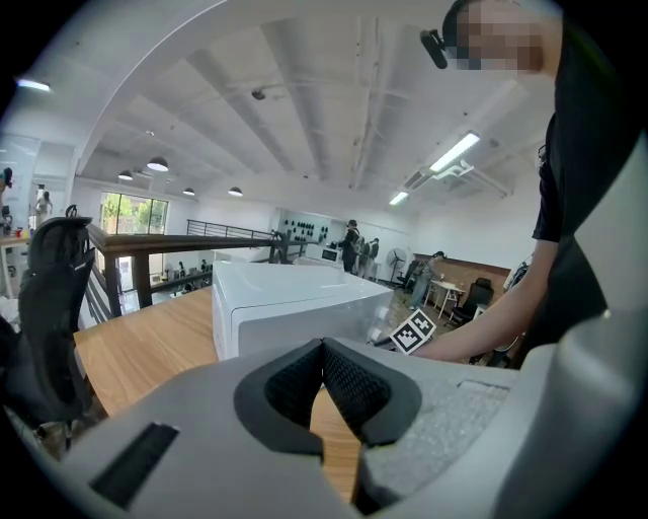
1. Work out how far the surface at (342,210) is from the camera's viewpoint. In metres, please. Roughly is fine.
roughly 5.3 m
2. In terms of distance to the camera, which is greater: the surface at (402,223) or the microwave located at (295,301)?
the surface at (402,223)
3. Am I right that the surface at (197,325) is closer to the camera than the surface at (457,235), or not? Yes or no?
yes
